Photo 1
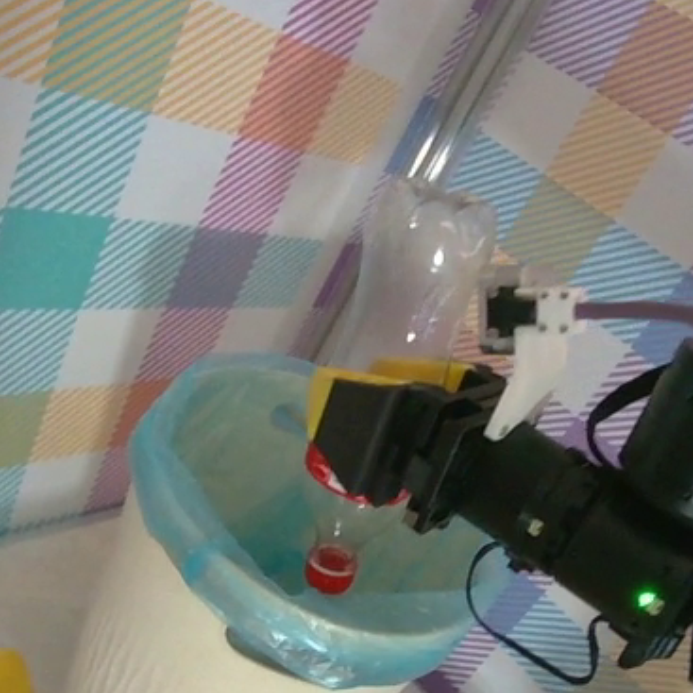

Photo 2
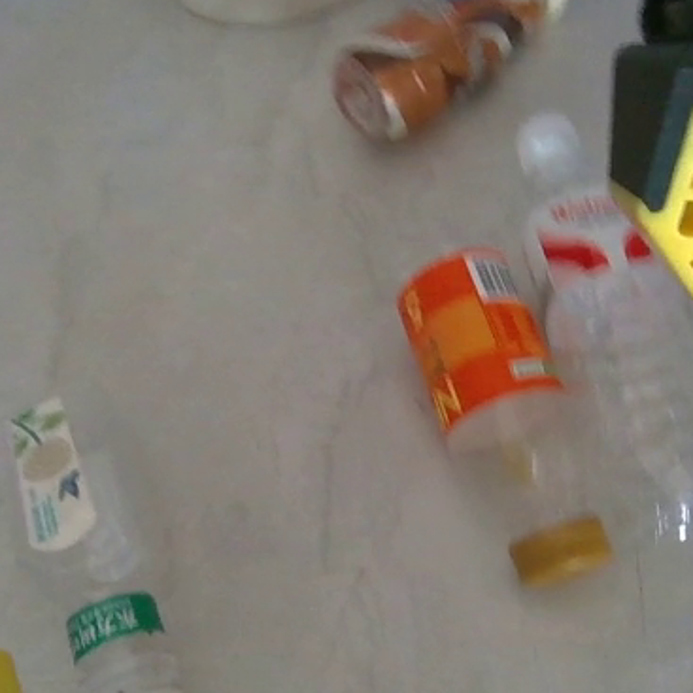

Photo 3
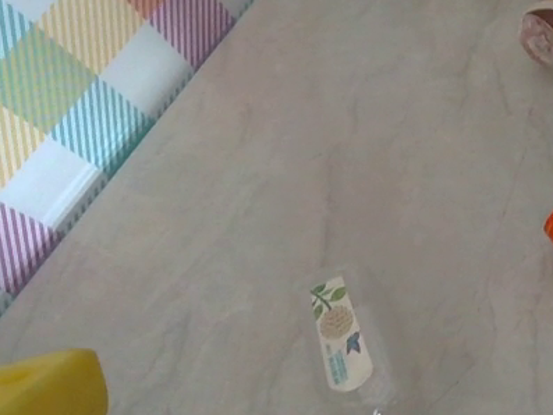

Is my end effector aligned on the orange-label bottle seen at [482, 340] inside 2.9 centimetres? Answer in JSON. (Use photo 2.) {"result": false}
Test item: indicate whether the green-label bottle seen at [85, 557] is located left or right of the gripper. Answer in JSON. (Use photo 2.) {"result": "left"}
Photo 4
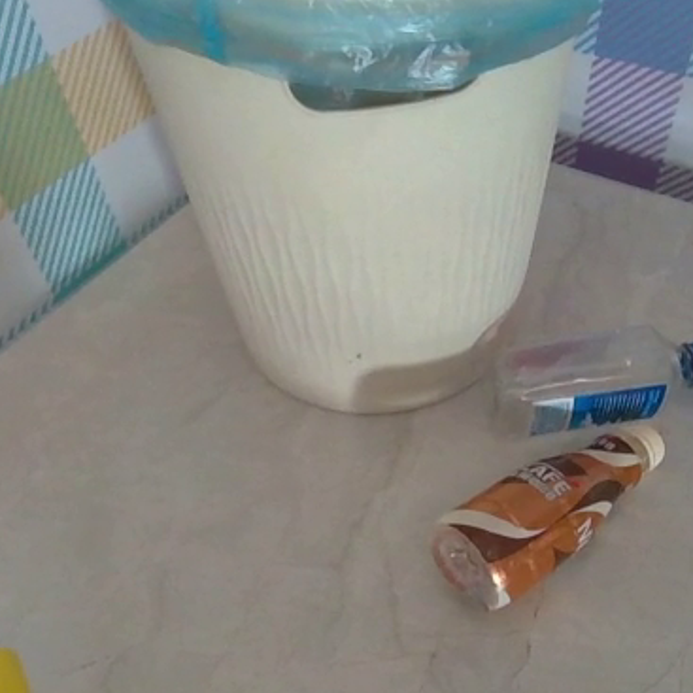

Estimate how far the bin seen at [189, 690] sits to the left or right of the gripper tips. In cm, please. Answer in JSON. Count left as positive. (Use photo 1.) {"left_cm": 11.0}
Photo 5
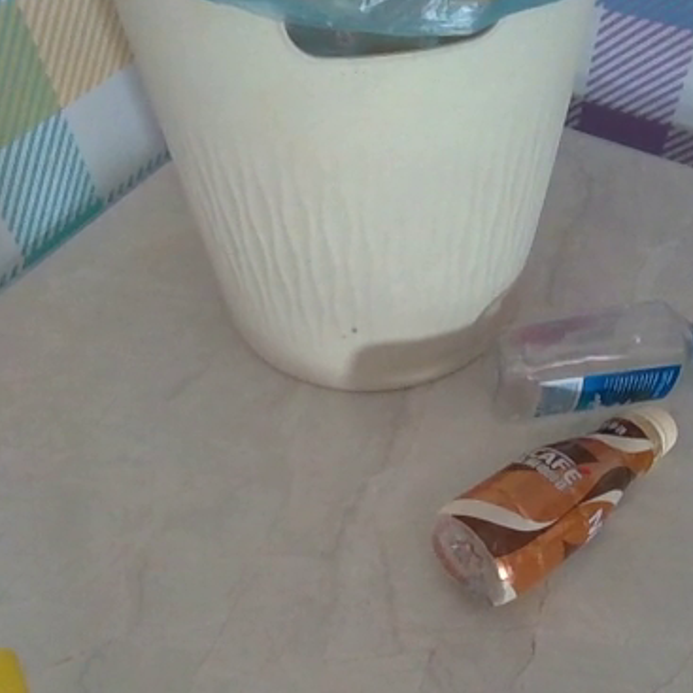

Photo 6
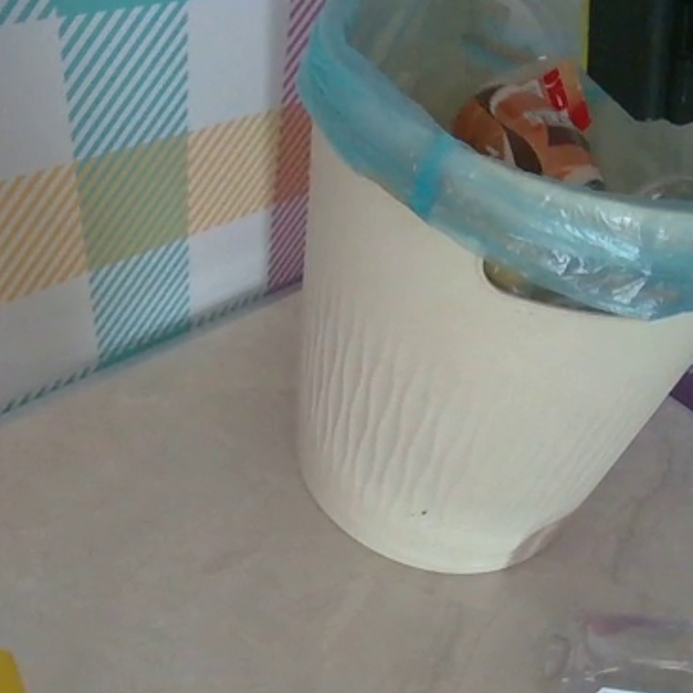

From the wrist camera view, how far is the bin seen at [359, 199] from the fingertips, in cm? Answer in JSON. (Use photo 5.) {"result_cm": 30.1}
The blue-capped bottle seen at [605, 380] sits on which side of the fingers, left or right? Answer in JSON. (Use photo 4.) {"result": "right"}
